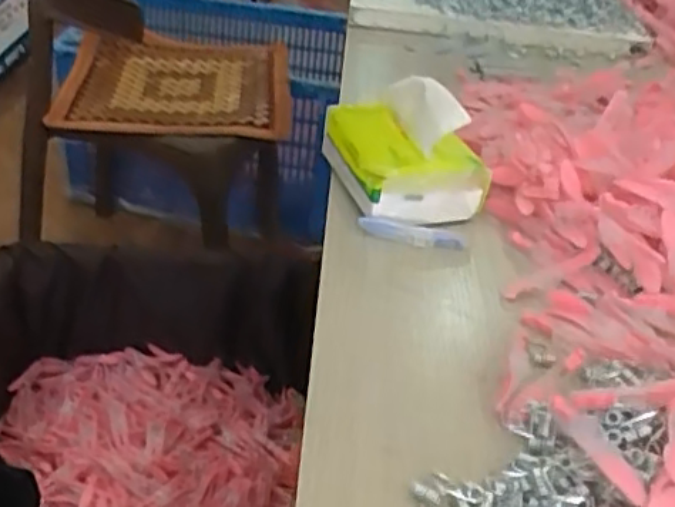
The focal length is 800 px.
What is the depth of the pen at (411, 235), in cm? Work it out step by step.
Edges: (358, 224), (464, 244)
Physical size across the view ≈ 7.9 cm
Apparent size = √((464 − 358)² + (244 − 224)²) = 108 px
Distance = focal length × physical size / apparent size = 800 × 7.9 / 108 = 58.5 cm
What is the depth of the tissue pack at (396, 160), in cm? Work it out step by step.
Edges: (323, 154), (476, 154)
Physical size across the view ≈ 11.9 cm
Apparent size = 476 − 323 = 153 px
Distance = focal length × physical size / apparent size = 800 × 11.9 / 153 = 62.2 cm
